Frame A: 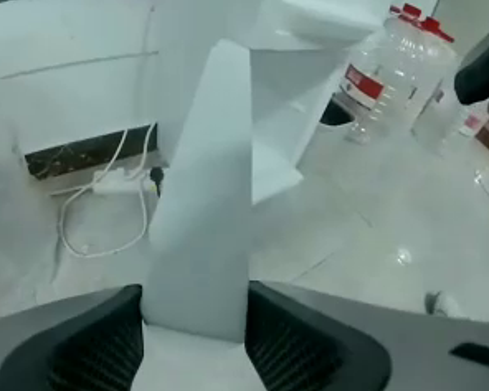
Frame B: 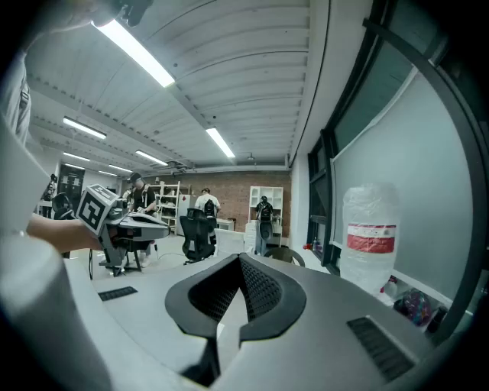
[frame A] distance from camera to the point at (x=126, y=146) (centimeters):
58.8
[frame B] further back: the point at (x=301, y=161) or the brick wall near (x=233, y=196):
brick wall near (x=233, y=196)
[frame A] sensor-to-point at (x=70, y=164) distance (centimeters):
52.3
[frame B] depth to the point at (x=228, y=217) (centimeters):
403.2
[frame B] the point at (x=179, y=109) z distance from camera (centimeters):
165.9
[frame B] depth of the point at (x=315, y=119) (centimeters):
145.5
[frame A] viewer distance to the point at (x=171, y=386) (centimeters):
37.4
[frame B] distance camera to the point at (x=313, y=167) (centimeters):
248.0
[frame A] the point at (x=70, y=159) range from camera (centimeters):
51.4
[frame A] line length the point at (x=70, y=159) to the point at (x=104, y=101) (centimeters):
17.9
